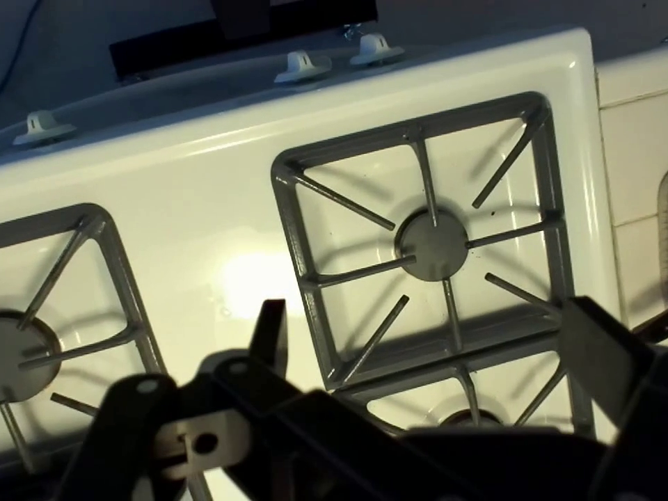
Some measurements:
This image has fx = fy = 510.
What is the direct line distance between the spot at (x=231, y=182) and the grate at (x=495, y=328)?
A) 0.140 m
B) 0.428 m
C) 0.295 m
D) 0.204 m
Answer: C)
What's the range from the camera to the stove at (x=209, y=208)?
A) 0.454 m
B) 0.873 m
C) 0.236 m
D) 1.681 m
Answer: A)
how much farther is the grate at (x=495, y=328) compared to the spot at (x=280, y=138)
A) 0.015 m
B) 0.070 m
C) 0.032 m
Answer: B)
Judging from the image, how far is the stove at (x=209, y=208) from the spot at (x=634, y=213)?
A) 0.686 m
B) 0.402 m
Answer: B)
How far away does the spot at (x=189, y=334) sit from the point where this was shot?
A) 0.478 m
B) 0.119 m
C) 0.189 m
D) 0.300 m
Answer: A)
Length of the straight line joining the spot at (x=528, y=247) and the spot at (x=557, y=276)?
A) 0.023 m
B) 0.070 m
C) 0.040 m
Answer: C)
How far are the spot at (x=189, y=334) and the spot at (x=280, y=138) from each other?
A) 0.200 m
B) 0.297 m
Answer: A)
